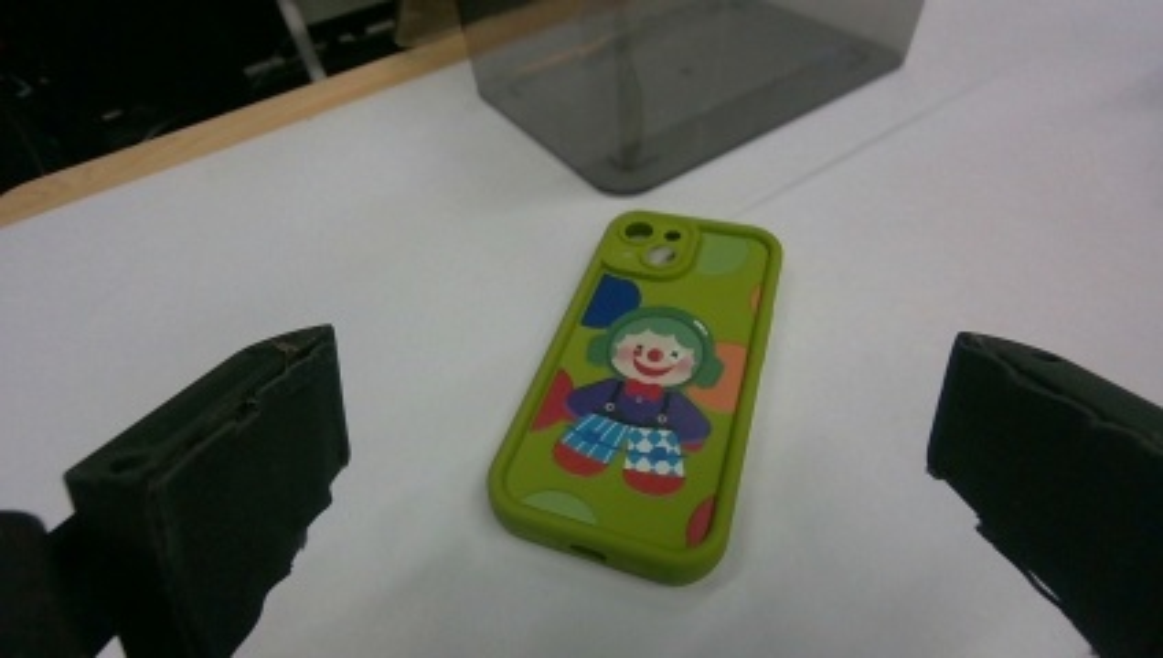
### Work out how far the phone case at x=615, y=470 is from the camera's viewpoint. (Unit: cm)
18.6

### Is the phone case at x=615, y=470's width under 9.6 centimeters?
Yep

